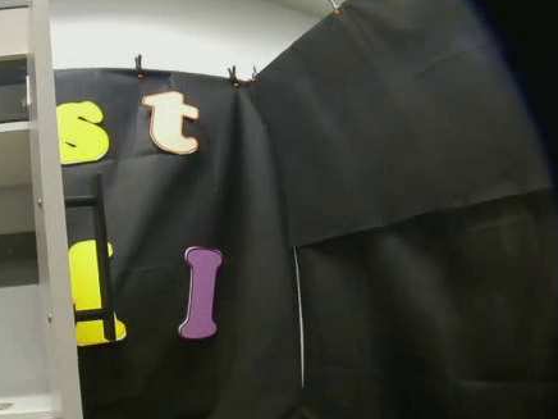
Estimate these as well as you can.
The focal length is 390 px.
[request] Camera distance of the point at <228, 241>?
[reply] 46.5 in.
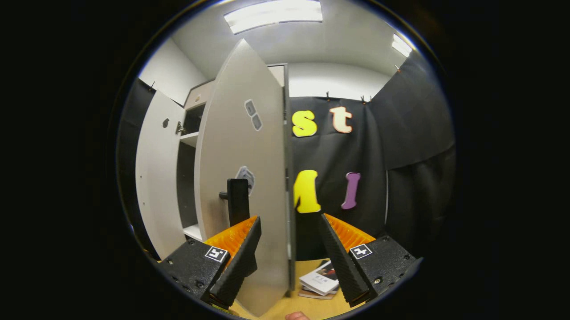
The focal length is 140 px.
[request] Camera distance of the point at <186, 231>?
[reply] 16.5 in.
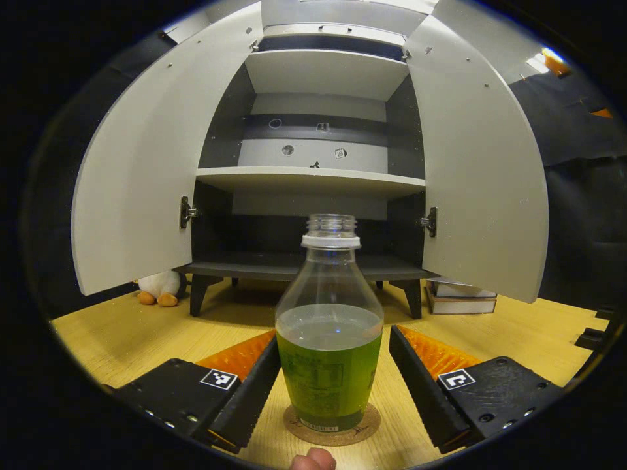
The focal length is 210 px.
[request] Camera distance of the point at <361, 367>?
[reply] 3.8 in.
